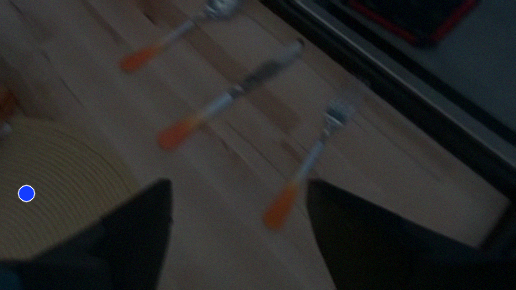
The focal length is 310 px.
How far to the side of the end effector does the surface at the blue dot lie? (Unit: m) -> left: 0.202 meters
